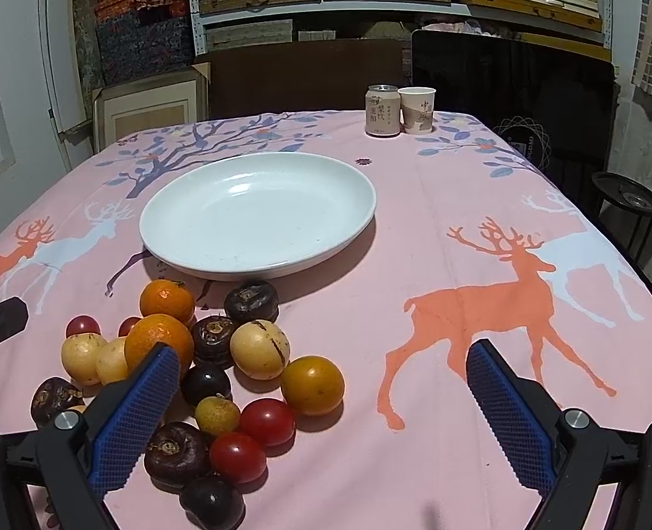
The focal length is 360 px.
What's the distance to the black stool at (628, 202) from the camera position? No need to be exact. Approximately 994 millimetres
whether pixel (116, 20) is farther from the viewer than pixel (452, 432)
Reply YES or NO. YES
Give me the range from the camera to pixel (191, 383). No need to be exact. Approximately 207 millimetres
